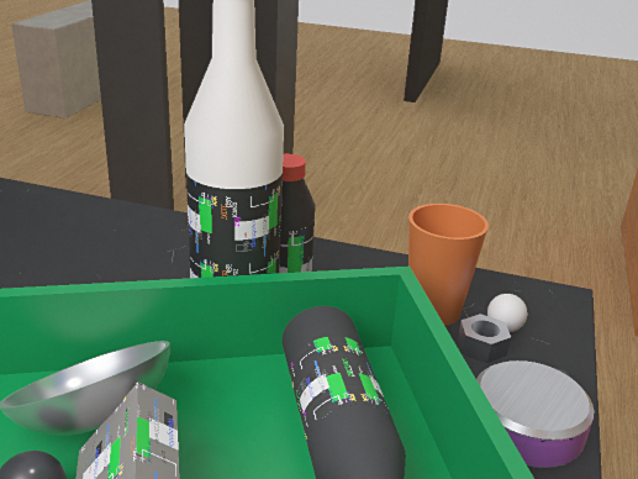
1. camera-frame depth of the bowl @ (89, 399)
Around 17.6 in.
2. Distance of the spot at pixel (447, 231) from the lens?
Around 26.6 in.
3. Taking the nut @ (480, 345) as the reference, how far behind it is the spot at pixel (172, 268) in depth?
Around 4.4 in.
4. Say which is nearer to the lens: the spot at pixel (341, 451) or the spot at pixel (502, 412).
The spot at pixel (341, 451).
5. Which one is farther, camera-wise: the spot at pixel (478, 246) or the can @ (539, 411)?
The spot at pixel (478, 246).
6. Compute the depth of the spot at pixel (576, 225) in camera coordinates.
Around 97.8 in.
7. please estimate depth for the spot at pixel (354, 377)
Around 19.5 in.
